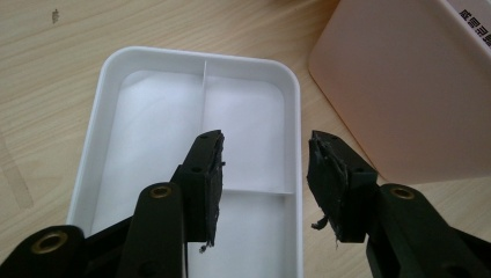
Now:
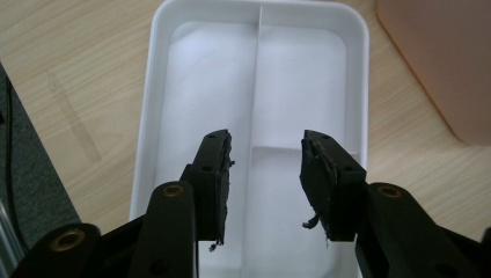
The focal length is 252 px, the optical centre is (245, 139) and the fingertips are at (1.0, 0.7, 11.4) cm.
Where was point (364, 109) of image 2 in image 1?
[297, 154]
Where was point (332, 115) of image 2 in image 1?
[273, 159]
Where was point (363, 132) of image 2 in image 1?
[298, 176]
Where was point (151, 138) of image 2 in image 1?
[91, 181]
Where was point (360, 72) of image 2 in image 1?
[293, 120]
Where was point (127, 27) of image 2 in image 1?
[79, 72]
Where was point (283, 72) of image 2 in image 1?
[227, 119]
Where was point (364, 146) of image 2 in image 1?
[299, 190]
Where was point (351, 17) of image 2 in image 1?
[284, 72]
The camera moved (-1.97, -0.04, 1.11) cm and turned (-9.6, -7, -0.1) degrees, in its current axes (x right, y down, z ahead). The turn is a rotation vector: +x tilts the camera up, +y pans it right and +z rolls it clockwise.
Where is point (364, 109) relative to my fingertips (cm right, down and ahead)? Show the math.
In image 1: (297, 154)
Lens distortion: small
Corrected for the turn = (297, 154) rotated by (9.6, 7, 0.1) degrees = (330, 112)
Shift in x = 330 - 364 = -34 px
Pixels from centre = 330 - 245 = 85 px
Depth = (focal length · move right - pixels from centre · move ahead) / shift = (252 · (-1.97) - 85 · 1.11) / (-34) = (-496.44 - 94.35) / (-34) = -590.79 / (-34) = 17.4 cm
Right of the camera = (x - centre x) · depth / focal length = (364 - 245) · 17.4 / 252 = 8.2 cm
Down from the camera = (y - centre y) · depth / focal length = (109 - 139) · 17.4 / 252 = -2.1 cm
From the fingertips = (right, down, depth) - fingertips = (8.2, -2.1, 17.4) - (1.0, 0.7, 11.4) = (7.2, -2.8, 6.0) cm
Between the fingers? no
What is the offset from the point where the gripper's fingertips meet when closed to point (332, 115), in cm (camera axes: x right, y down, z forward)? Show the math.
In image 1: (273, 159)
Lens distortion: small
Corrected for the turn = (273, 159) rotated by (9.6, 7, 0.1) degrees = (305, 117)
Shift in x = 305 - 332 = -27 px
Pixels from centre = 305 - 245 = 60 px
Depth = (focal length · move right - pixels from centre · move ahead) / shift = (252 · (-1.97) - 60 · 1.11) / (-27) = (-496.44 - 66.6) / (-27) = -563.04 / (-27) = 20.9 cm
Right of the camera = (x - centre x) · depth / focal length = (332 - 245) · 20.9 / 252 = 7.2 cm
Down from the camera = (y - centre y) · depth / focal length = (115 - 139) · 20.9 / 252 = -2.0 cm
From the fingertips = (right, down, depth) - fingertips = (7.2, -2.0, 20.9) - (1.0, 0.7, 11.4) = (6.2, -2.7, 9.5) cm
Between the fingers? no
